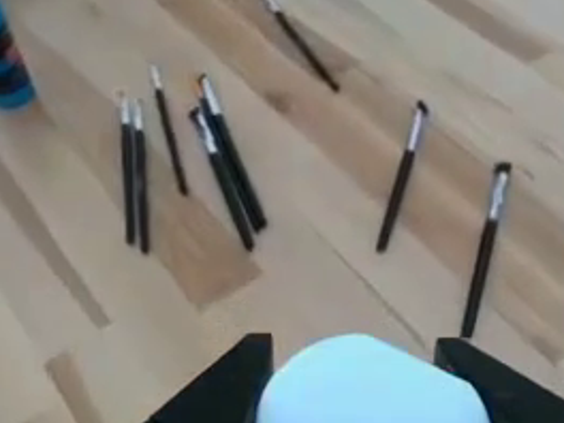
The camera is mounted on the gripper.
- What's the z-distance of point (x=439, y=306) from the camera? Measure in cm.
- 39.5 cm
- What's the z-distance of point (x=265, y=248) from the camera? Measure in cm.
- 42.7 cm
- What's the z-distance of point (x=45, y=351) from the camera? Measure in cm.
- 38.8 cm
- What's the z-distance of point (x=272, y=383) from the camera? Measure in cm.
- 8.2 cm
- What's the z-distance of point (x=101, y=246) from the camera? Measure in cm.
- 43.4 cm
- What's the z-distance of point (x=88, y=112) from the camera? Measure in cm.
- 51.4 cm
